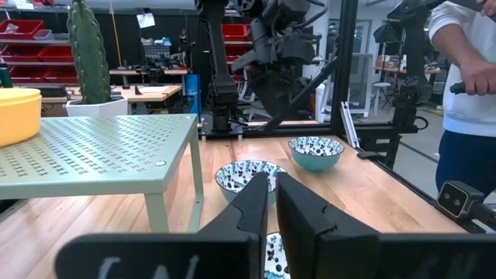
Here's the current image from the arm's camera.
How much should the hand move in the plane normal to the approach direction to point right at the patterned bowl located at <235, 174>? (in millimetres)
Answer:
left: 37 mm and down: 147 mm
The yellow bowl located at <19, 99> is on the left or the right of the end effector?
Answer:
left
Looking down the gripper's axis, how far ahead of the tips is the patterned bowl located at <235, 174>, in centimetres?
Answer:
29.4 cm
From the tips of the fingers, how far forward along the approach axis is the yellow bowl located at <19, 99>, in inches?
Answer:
6.9 in
